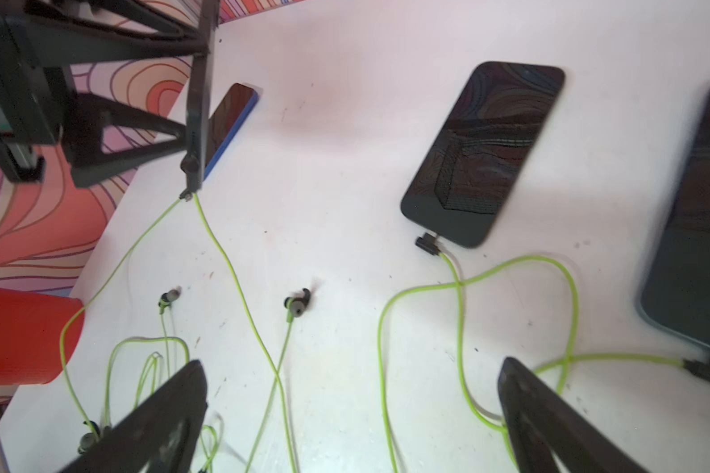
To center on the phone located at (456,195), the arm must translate right.
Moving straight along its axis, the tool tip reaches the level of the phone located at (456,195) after 15.1 centimeters.
